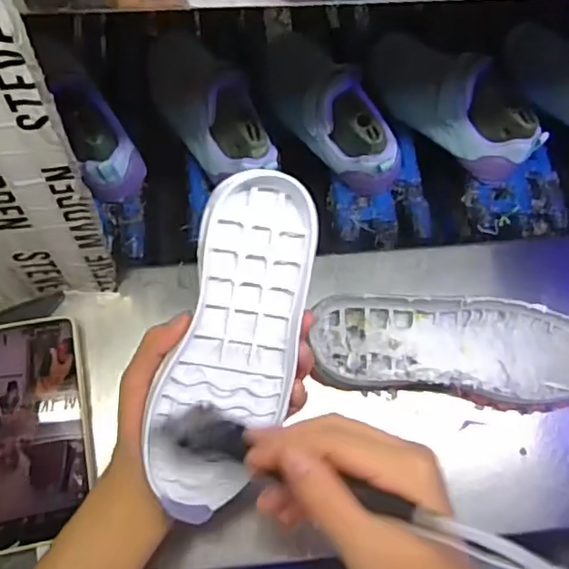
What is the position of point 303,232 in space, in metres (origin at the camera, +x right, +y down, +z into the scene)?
(0.011, -0.030, 0.342)

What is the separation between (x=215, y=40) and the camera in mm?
614

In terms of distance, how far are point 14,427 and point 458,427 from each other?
0.350 m

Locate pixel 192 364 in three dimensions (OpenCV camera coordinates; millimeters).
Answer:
(-54, 47, 344)

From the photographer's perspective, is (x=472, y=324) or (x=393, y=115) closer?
(x=472, y=324)

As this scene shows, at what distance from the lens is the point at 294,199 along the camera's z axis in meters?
0.341

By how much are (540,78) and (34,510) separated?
605 millimetres

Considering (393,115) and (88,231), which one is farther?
(393,115)

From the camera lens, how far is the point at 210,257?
33.6 centimetres

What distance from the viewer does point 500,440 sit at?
1.571 ft

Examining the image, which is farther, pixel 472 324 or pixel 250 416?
pixel 472 324

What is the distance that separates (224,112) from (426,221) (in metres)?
0.225

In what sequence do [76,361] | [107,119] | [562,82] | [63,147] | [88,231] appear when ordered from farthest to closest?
[562,82] > [107,119] > [76,361] > [88,231] > [63,147]

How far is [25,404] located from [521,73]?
1.853 ft

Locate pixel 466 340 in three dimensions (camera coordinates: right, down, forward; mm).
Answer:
(152, 47, 490)

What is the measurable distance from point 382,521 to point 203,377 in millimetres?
131

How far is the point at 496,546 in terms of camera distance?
0.860 ft

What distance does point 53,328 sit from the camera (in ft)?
1.523

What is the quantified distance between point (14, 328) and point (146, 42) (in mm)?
315

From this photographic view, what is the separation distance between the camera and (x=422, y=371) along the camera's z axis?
460 mm

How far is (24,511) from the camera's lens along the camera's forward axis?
427 millimetres

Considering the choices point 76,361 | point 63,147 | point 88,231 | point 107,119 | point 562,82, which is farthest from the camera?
point 562,82

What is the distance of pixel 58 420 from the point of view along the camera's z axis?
0.447 meters
